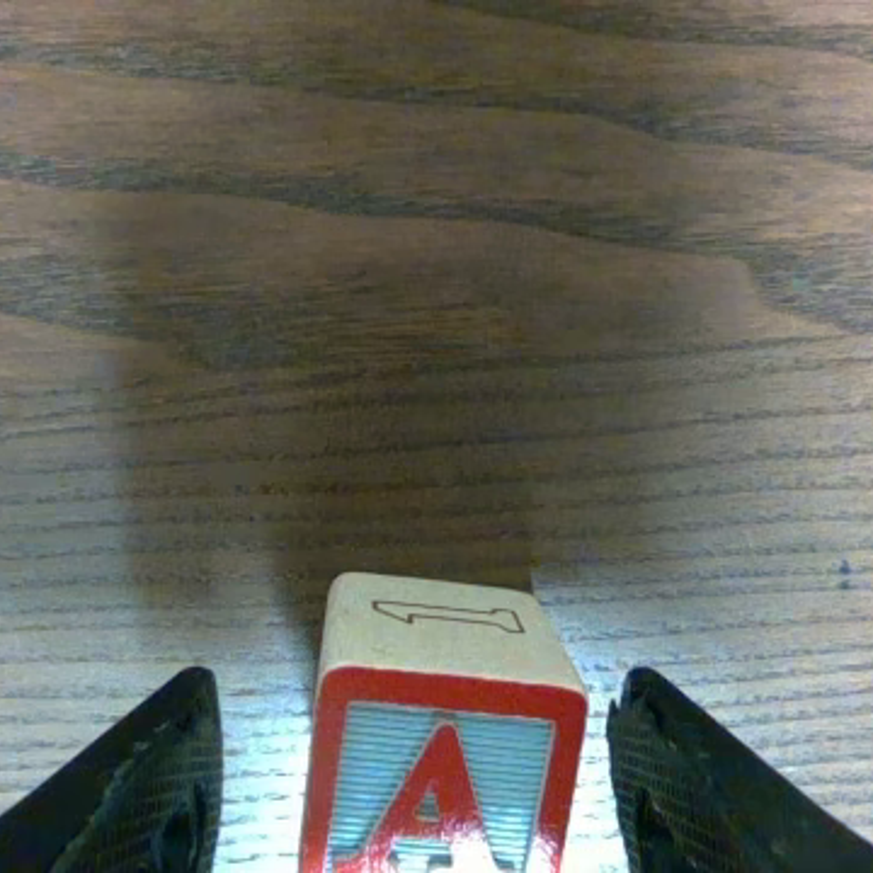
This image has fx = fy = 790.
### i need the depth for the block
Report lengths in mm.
~84 millimetres

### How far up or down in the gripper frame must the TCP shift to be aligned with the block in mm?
up: 10 millimetres

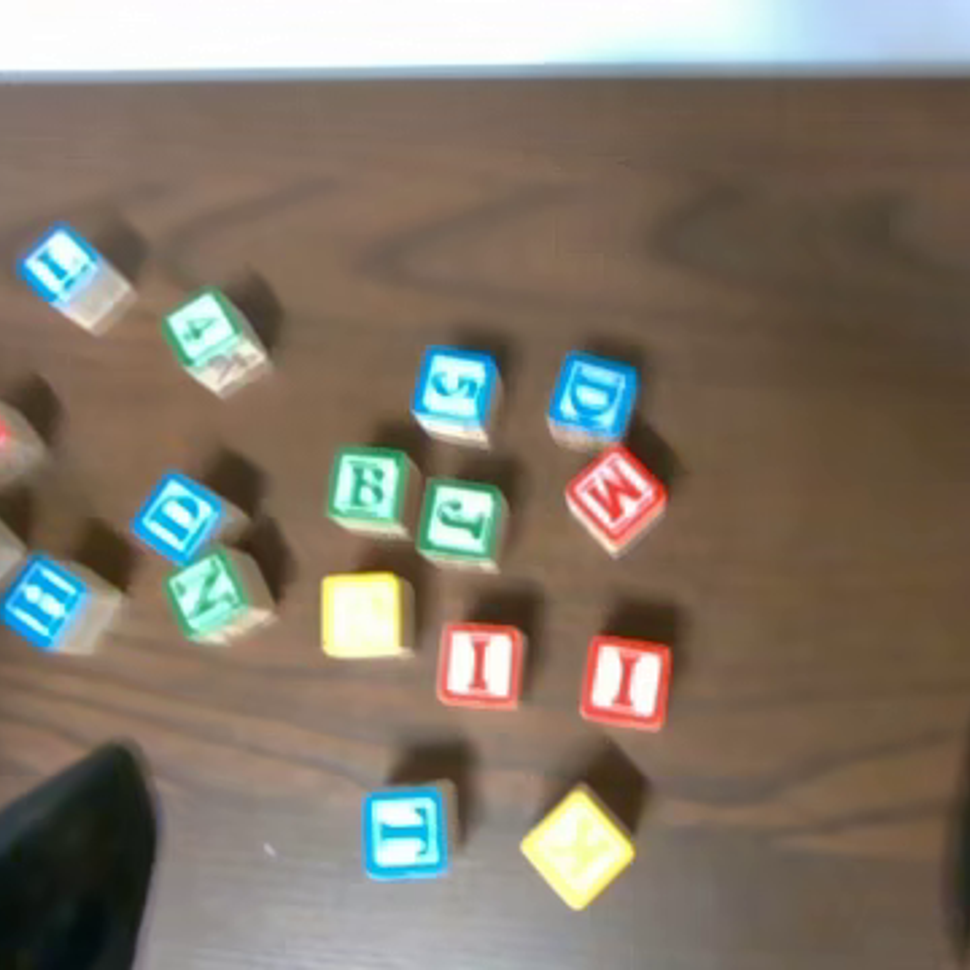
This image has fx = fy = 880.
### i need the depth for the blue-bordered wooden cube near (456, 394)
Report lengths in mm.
~366 millimetres

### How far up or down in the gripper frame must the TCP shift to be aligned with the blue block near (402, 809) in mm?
down: 179 millimetres

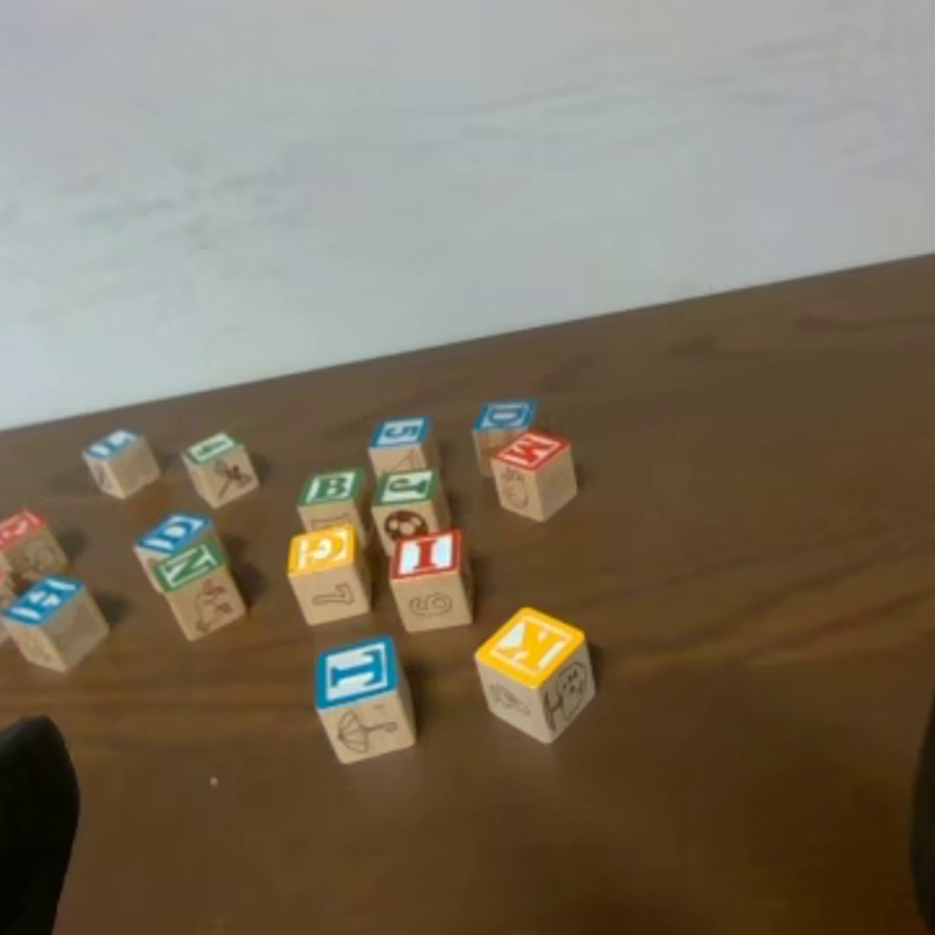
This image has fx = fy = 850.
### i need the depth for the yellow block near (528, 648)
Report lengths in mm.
~303 millimetres

